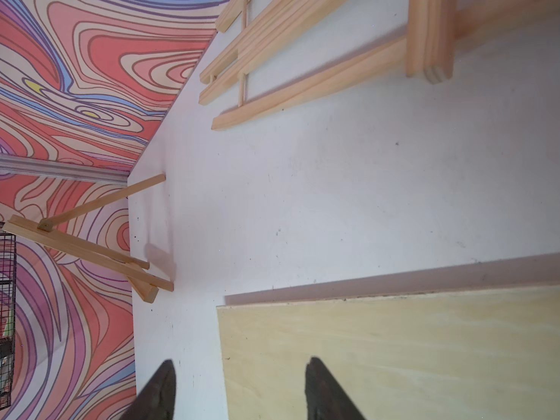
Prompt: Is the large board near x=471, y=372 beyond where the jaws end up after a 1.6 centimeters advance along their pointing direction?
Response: yes

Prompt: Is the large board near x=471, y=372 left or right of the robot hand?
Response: right

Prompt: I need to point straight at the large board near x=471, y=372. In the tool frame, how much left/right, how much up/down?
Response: right: 13.0 centimeters / down: 4.6 centimeters

